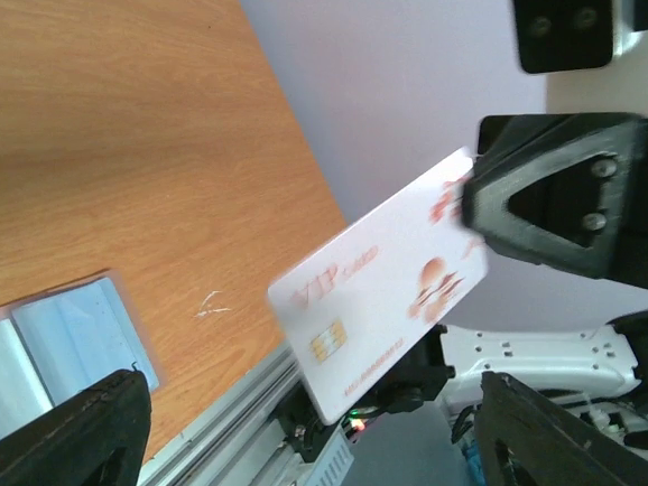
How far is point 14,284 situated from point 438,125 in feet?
1.96

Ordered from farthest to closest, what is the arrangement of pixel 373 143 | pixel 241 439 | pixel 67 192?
pixel 373 143, pixel 241 439, pixel 67 192

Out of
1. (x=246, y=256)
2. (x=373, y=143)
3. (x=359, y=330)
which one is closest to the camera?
(x=359, y=330)

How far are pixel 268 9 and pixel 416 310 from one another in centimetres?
75.9

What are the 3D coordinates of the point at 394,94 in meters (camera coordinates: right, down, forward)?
(0.112, -0.237, 0.702)

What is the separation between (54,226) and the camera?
1.067ft

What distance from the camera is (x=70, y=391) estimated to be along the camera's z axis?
28.3cm

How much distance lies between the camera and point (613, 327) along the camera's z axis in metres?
0.47

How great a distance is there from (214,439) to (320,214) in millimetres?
387

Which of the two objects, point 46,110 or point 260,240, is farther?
point 260,240

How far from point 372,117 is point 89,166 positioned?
1.555 feet

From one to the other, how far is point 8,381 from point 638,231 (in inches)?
13.37

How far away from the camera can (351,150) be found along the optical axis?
0.75m

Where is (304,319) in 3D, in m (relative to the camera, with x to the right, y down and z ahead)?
(-0.005, 0.019, 0.107)

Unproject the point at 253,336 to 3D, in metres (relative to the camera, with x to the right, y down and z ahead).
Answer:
(-0.074, 0.099, 0.462)

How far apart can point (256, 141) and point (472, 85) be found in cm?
33.2

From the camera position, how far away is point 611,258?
0.584ft

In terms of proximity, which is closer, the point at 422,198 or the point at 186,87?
the point at 422,198

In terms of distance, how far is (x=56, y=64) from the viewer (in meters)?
0.38

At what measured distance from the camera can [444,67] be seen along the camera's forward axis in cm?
66.5

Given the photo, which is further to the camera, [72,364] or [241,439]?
[241,439]

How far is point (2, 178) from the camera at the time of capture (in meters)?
0.31

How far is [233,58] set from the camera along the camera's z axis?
2.107 ft
